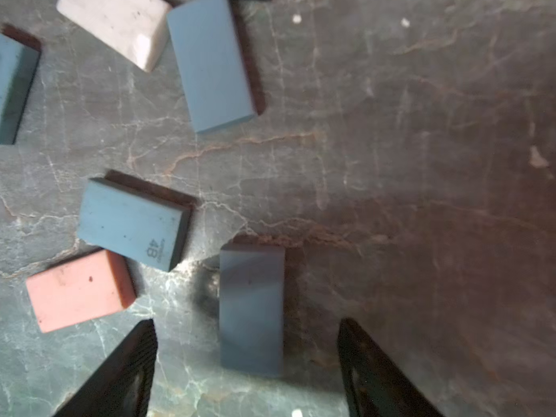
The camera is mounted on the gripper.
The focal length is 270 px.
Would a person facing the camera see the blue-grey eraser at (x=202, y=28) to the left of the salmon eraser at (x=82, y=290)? yes
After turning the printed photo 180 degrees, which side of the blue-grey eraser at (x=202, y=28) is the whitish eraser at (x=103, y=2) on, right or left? right
